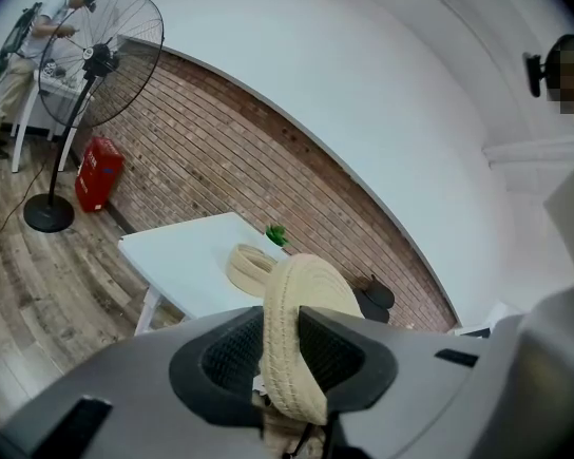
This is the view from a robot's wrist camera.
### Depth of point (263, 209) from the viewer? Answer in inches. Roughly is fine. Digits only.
41

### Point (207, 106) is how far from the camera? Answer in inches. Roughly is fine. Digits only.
34

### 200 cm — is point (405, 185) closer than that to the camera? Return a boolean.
True

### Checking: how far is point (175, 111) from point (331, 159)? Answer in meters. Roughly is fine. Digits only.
1.19

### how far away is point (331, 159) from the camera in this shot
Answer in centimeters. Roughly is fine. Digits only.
99

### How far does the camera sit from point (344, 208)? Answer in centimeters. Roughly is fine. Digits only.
106

